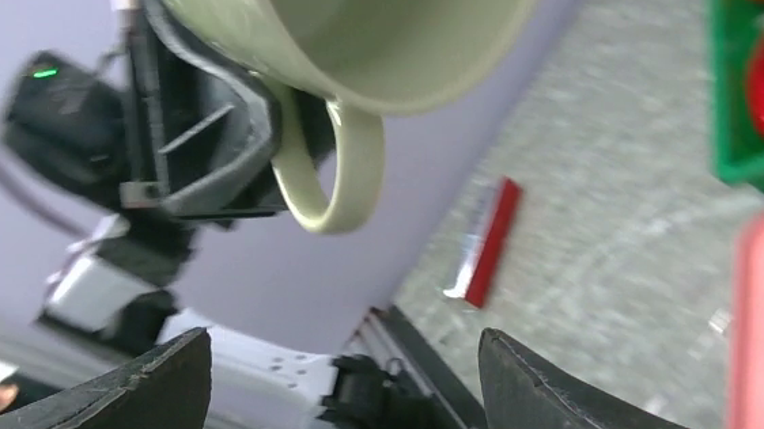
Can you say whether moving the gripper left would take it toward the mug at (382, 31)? no
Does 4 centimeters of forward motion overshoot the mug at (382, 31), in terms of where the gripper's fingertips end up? no
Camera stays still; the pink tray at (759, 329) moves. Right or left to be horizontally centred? left
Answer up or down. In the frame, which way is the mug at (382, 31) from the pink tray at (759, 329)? up
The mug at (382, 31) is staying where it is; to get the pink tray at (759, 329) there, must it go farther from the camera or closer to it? closer
